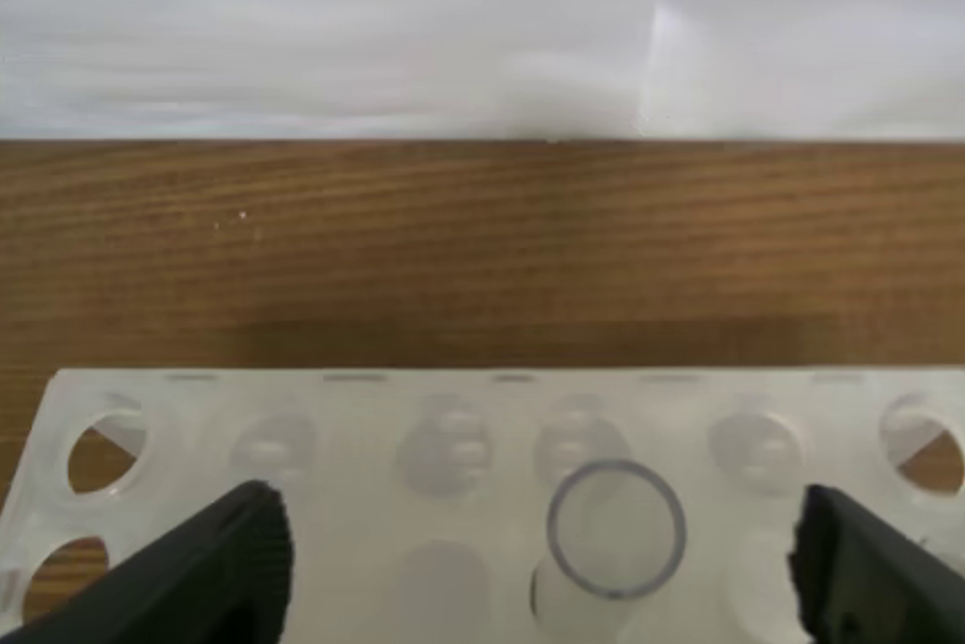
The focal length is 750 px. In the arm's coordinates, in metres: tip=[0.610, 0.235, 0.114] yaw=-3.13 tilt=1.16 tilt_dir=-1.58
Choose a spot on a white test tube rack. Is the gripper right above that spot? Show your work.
White test tube rack: at (495, 510)
Going straight down, the gripper lands at: (549, 578)
Gap right in the image ≈ -0.011 m
Gap up in the image ≈ 0.011 m
Image right, in the arm's axes = (cos(yaw), sin(yaw)) = (cos(-3.13), sin(-3.13)) = (-1.000, -0.012)
Image up, in the arm's axes = (-sin(yaw), cos(yaw)) = (0.012, -1.000)
Move = gap right · image right + gap up · image up = -0.011 · (-1.000, -0.012) + 0.011 · (0.012, -1.000) = (0.011, -0.011) m
Goal = tip + move = (0.610, 0.235) + (0.011, -0.011) = (0.621, 0.224) m
Distance to move = √(0.011² + (-0.011)²) = 0.016 m
Lined up (within 0.02 m)? 0.016 < 0.02, so yes
